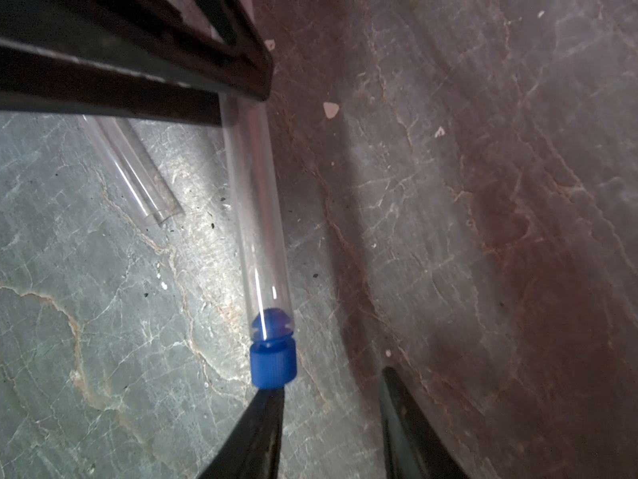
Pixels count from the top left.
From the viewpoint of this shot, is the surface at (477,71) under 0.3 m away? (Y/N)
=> Y
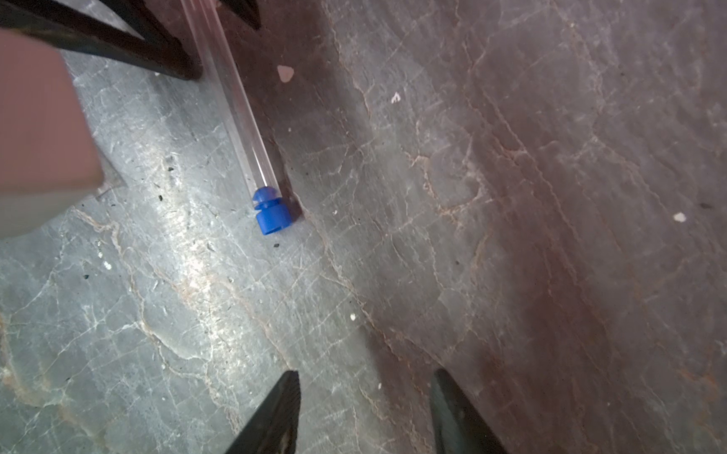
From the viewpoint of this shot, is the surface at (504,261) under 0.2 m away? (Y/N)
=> Y
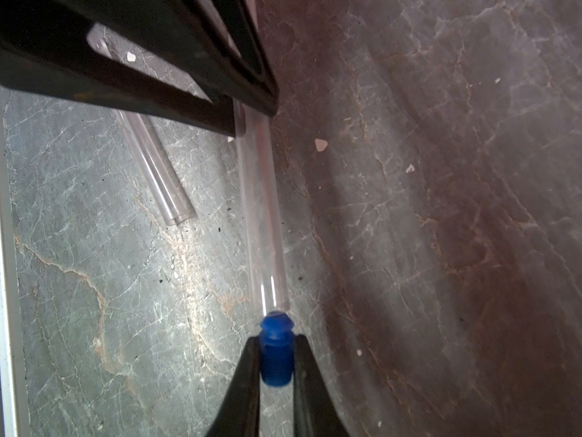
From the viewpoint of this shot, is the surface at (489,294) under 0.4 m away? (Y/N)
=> Y
